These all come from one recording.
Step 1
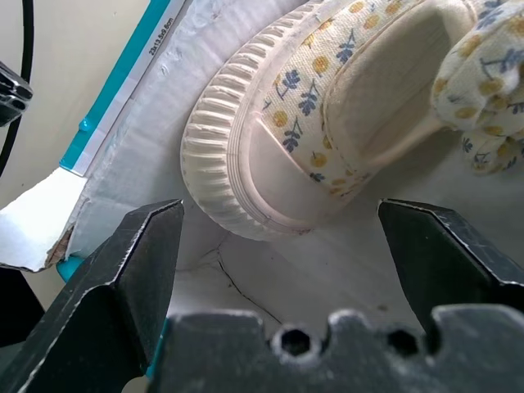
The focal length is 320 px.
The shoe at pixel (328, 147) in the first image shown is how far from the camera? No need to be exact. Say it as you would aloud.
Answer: Four inches
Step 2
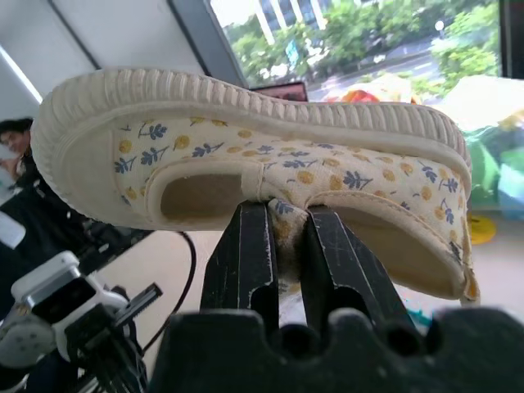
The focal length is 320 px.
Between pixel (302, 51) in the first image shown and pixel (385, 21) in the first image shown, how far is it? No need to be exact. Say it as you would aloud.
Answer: One inch
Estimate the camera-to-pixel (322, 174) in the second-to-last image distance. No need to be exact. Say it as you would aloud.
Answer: Five inches
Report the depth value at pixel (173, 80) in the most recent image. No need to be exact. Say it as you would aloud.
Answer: Five inches
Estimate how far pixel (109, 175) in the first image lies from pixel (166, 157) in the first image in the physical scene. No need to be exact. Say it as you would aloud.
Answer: One inch
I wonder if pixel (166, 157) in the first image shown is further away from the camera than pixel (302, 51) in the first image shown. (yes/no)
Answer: Yes
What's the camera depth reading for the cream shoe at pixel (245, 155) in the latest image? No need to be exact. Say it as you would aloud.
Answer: Four inches
